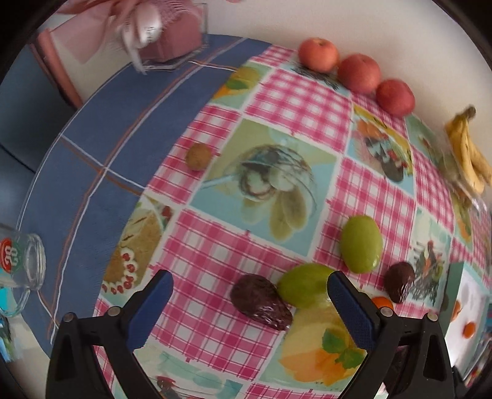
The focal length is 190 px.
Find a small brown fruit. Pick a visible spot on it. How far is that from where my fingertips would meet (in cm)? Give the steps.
Where the fingertips would meet: at (248, 265), depth ≈ 13.1 cm
Small brown fruit: at (198, 156), depth ≈ 15.4 cm
Forward = object depth - fingertip depth = 15.4 - 13.1 = 2.3 cm
Right of the fingertips ≈ -4.4 cm
Down from the fingertips ≈ -8.7 cm
Distance = sqrt(forward^2 + right^2 + down^2) = sqrt(2.3^2 + (-4.4)^2 + (-8.7)^2) = 10.0 cm
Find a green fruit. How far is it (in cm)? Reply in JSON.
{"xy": [303, 285], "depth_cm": 11.7}
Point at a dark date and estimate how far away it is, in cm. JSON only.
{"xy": [260, 301], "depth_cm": 11.6}
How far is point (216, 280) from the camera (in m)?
0.146
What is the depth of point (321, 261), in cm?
15.5
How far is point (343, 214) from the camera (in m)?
0.167
